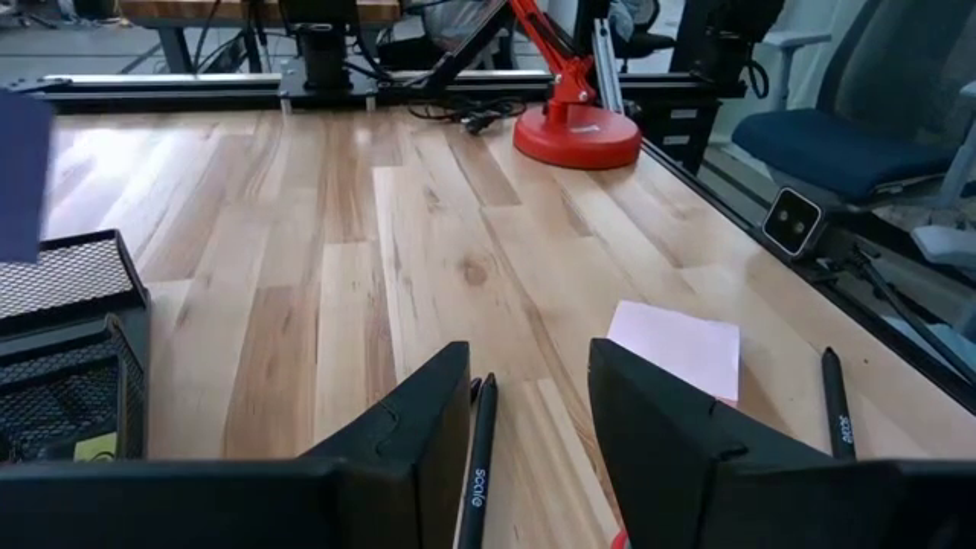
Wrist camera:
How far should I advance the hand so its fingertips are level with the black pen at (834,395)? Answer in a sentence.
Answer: Counting only the direction the gripper points, the black pen at (834,395) is ahead of the jaw tips by 148 millimetres.
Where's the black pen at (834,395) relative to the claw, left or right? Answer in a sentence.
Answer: Aligning the TCP with the black pen at (834,395) requires a shift to the right.
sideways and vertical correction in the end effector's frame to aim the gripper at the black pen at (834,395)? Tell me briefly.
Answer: You'd move 189 millimetres right and 105 millimetres down.
